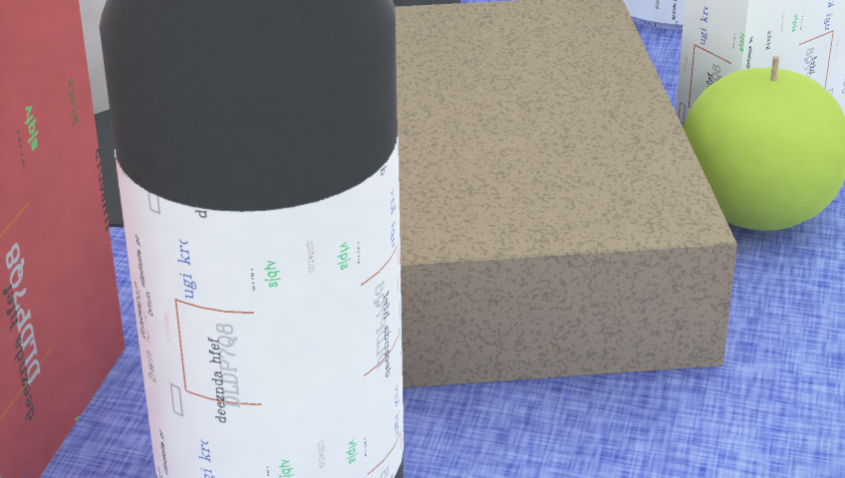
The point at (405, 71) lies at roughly 26.7 in from the camera.
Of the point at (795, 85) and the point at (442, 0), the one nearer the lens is the point at (795, 85).
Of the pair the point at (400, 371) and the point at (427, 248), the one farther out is the point at (427, 248).
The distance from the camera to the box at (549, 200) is 23.5 in.
